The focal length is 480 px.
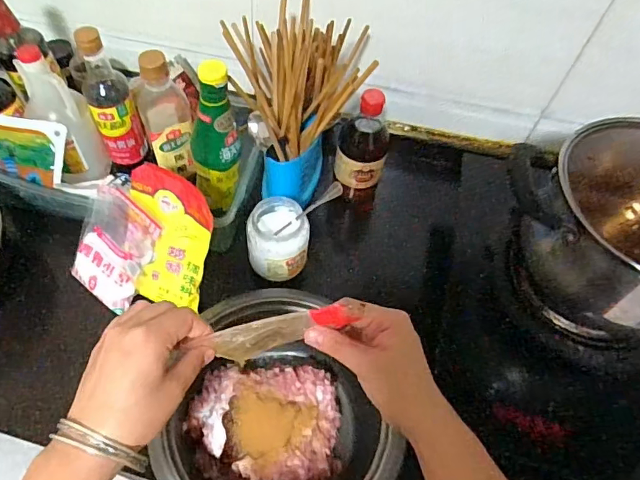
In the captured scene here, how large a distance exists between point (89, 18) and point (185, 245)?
0.55m

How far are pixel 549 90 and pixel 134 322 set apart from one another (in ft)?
2.18

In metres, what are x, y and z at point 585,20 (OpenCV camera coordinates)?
(0.333, -0.276, 0.630)

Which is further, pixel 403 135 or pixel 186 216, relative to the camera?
pixel 403 135

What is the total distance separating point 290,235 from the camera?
0.61 metres

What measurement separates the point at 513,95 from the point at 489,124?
63mm

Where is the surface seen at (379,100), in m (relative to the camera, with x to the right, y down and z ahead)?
(0.077, -0.184, 0.638)

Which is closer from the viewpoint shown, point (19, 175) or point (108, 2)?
point (19, 175)

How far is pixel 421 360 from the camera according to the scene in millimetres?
379

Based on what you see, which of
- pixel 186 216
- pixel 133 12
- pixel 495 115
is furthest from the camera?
pixel 133 12

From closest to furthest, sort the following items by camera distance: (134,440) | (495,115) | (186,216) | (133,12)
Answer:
1. (134,440)
2. (186,216)
3. (495,115)
4. (133,12)

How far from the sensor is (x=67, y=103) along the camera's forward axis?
619mm

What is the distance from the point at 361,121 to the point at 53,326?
56.0 centimetres

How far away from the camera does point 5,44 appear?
2.091ft

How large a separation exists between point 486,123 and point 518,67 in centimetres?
10.3

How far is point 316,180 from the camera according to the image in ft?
2.46

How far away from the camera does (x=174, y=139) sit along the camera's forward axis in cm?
64.5

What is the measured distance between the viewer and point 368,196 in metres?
0.82

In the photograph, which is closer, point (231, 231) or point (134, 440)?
point (134, 440)

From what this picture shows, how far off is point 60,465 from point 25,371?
0.49 meters

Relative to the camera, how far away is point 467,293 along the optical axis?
69.7 cm

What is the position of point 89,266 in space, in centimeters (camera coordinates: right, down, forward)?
(-31.8, 3.6, 63.4)

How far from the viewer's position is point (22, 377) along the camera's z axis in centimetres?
65.3
